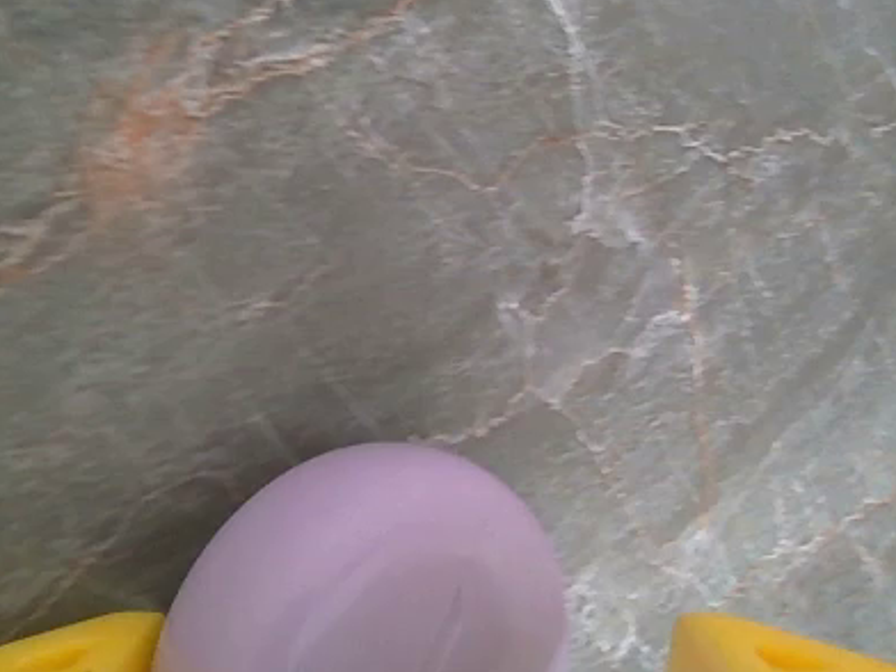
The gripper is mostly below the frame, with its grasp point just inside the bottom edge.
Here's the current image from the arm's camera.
Operator: The pale lilac round charging case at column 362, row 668 sideways from the fingers: how far (cm)?
Robot: 0.5 cm to the left.
